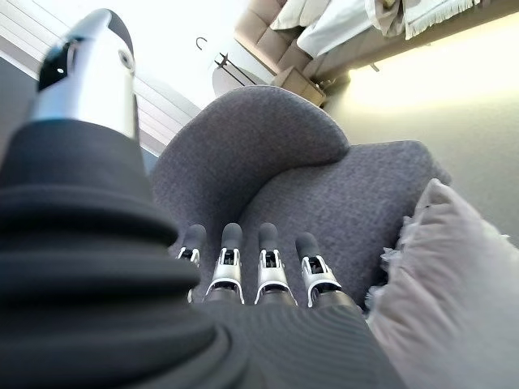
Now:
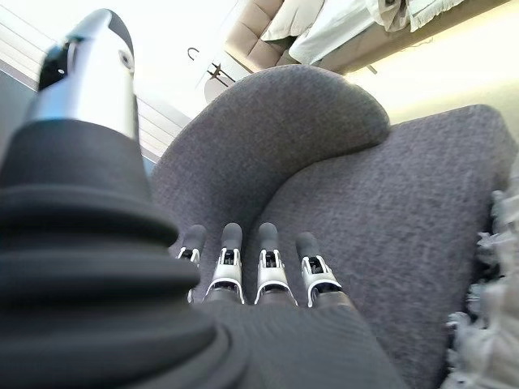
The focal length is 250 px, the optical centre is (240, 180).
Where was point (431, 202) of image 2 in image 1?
[352, 220]
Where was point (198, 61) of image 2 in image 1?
[205, 51]
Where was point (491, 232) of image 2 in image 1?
[393, 249]
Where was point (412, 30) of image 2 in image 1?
[407, 38]
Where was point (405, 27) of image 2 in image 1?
[402, 34]
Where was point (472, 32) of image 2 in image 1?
[464, 44]
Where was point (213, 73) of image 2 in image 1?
[220, 63]
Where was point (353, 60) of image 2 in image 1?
[354, 59]
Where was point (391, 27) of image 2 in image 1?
[388, 32]
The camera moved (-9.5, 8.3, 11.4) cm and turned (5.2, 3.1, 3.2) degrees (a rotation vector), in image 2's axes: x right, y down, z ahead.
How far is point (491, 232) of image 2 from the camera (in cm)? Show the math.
Match in image 1: (393, 249)
Lens distortion: too large to triangulate
Depth by eye ≈ 38.8 cm
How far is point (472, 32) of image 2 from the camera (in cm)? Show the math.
Match in image 1: (464, 44)
Lens distortion: small
Without the rotation = (464, 44) rotated by (-5.2, -3.1, -3.2) degrees = (425, 66)
Parallax in x = 425 − 472 = -47 px
Pixels from centre = 425 − 240 = 185 px
Depth = (focal length × move right − pixels from centre × move ahead) / parallax = (250 × (-9.5) − 185 × 11.4) / (-47) = (-2375 − 2109) / (-47) = -4484 / (-47) = 95.4 cm
